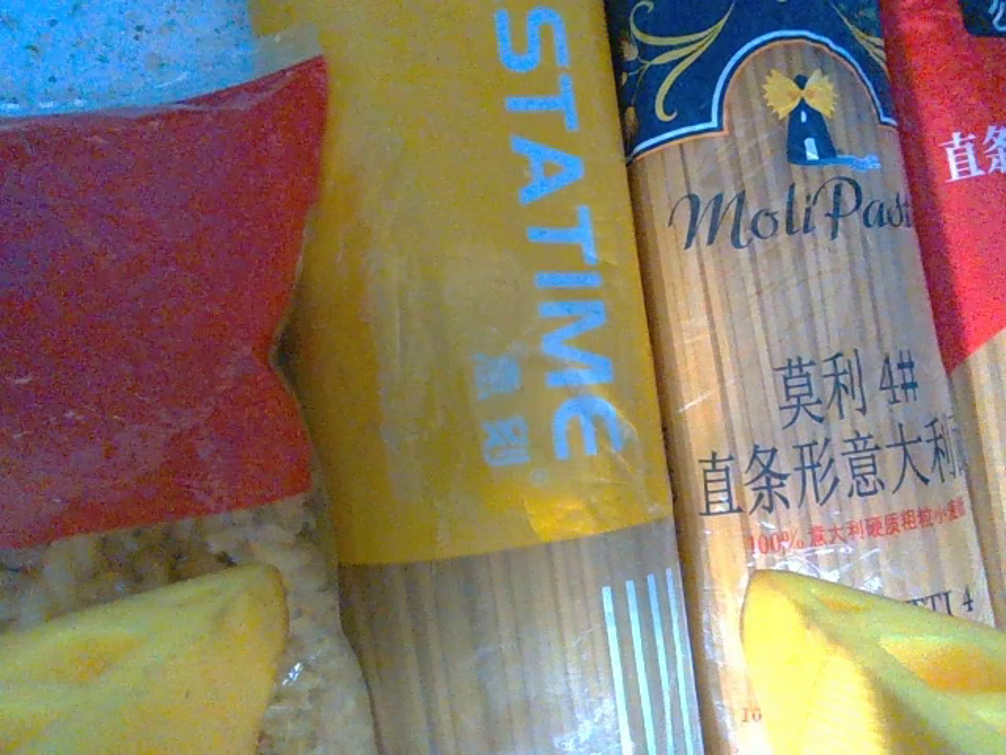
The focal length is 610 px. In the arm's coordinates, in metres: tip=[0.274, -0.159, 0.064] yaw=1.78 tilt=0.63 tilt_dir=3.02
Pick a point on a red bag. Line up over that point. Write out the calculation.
Red bag: pixel (140, 299)
Spot straight below the gripper: (480, 568)
Error right in the picture ~ -0.058 m
Error up in the picture ~ 0.047 m
Picture right, in the arm's axes = (cos(yaw), sin(yaw)) = (cos(1.78), sin(1.78)) = (-0.208, 0.978)
Picture up, in the arm's axes = (-sin(yaw), cos(yaw)) = (-0.978, -0.208)
Move = error right * picture right + error up * picture up = -0.058 * (-0.208, 0.978) + 0.047 * (-0.978, -0.208) = (-0.034, -0.067) m
New position = tip + move = (0.274, -0.159) + (-0.034, -0.067) = (0.240, -0.226) m
Length of the move = sqrt((-0.034)**2 + (-0.067)**2) = 0.075 m
Lined up before the move (within 0.02 m)? 0.075 >= 0.02, so no
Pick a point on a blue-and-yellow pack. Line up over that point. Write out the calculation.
Blue-and-yellow pack: pixel (802, 394)
Spot straight below the gripper: (480, 568)
Error right in the picture ~ 0.070 m
Error up in the picture ~ 0.035 m
Picture right, in the arm's axes = (cos(yaw), sin(yaw)) = (cos(1.78), sin(1.78)) = (-0.208, 0.978)
Picture up, in the arm's axes = (-sin(yaw), cos(yaw)) = (-0.978, -0.208)
Move = error right * picture right + error up * picture up = 0.070 * (-0.208, 0.978) + 0.035 * (-0.978, -0.208) = (-0.049, 0.061) m
New position = tip + move = (0.274, -0.159) + (-0.049, 0.061) = (0.225, -0.098) m
Length of the move = sqrt((-0.049)**2 + 0.061**2) = 0.078 m
Lined up before the move (within 0.02 m)? 0.078 >= 0.02, so no
